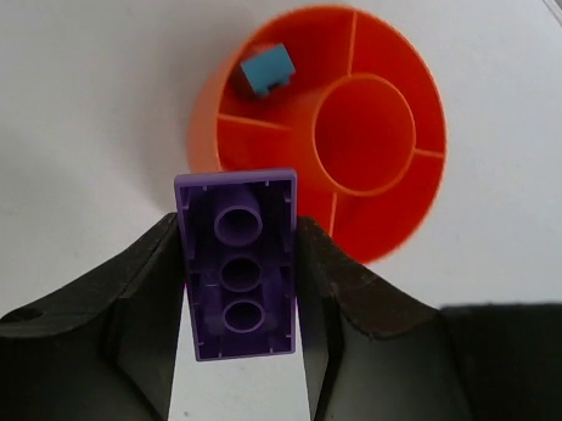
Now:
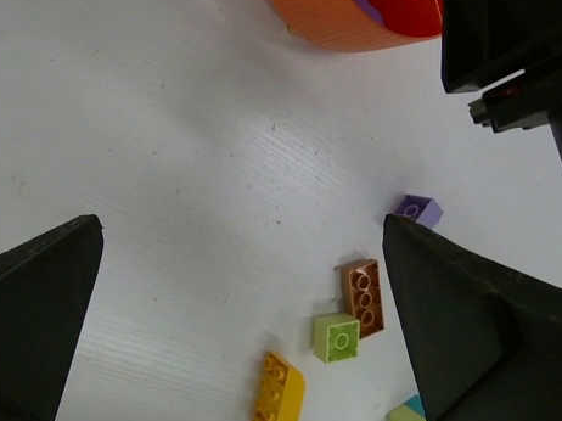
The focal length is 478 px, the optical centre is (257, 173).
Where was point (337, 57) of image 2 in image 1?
hidden
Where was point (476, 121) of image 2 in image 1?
moved
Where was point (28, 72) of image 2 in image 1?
out of view
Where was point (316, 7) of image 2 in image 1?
hidden
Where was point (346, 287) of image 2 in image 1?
out of view
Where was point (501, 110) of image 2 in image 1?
moved
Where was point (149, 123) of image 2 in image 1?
hidden
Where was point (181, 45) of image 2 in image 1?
[102, 215]
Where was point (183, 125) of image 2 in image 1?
hidden
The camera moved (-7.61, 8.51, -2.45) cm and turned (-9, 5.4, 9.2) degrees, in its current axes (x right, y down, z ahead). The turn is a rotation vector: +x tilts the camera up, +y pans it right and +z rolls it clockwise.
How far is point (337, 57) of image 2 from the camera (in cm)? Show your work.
Match in image 1: hidden, so can't triangulate
Estimated depth ≈ 38.4 cm
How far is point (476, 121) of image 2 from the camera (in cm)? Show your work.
Match in image 1: it moved, so can't triangulate
Estimated depth ≈ 21.2 cm
